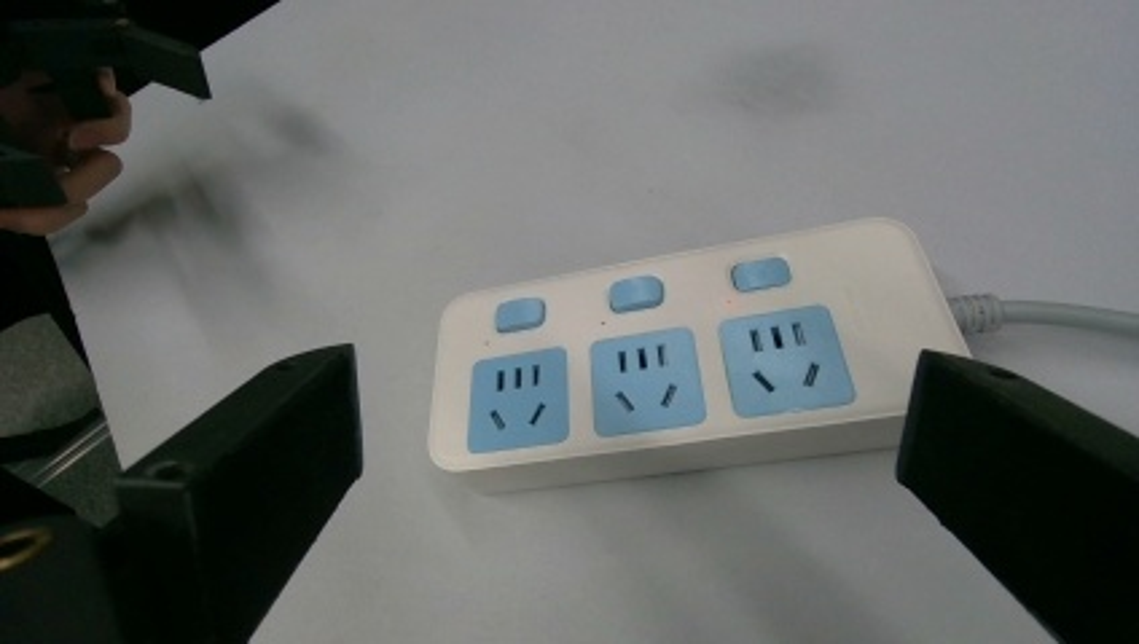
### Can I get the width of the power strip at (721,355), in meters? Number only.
0.07

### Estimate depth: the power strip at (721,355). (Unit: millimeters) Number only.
182

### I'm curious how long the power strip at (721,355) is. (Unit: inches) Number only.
6

